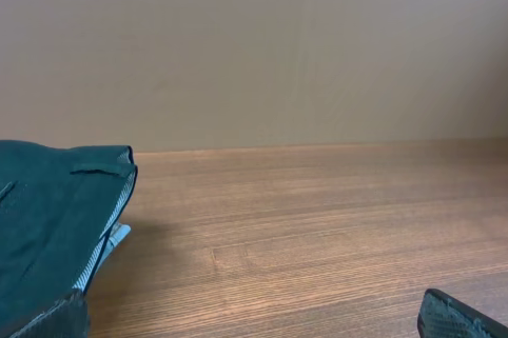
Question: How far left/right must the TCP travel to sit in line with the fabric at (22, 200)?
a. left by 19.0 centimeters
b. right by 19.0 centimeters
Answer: a

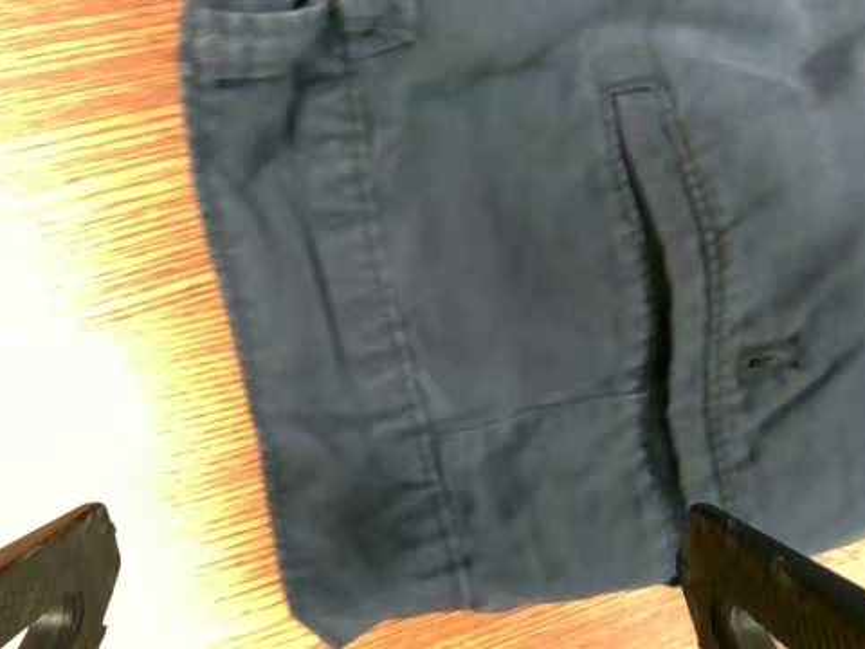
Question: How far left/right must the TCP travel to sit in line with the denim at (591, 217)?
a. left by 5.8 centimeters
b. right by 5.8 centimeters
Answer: b

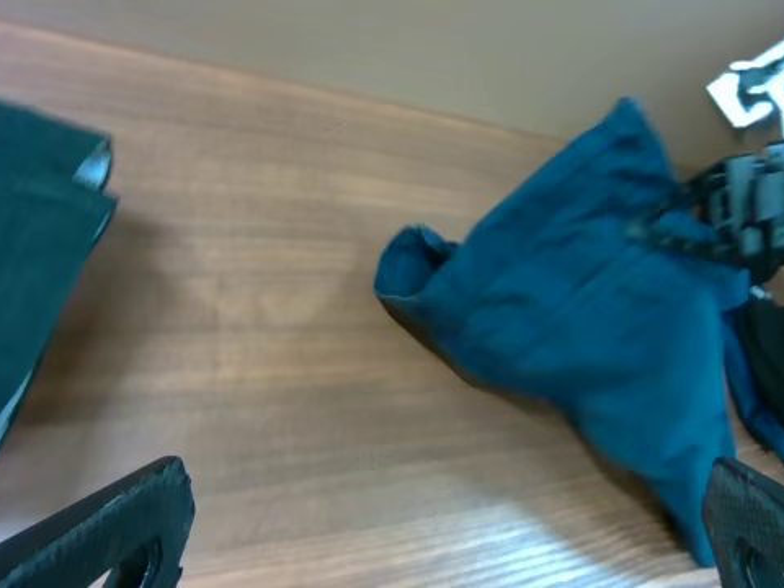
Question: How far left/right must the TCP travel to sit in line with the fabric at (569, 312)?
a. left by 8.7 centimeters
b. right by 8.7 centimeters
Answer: b

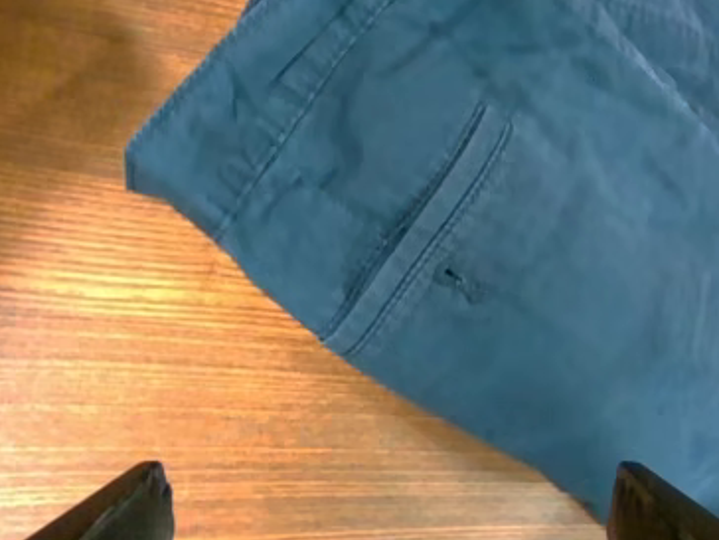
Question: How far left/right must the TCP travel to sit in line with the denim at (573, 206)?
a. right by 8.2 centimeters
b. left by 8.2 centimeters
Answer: a

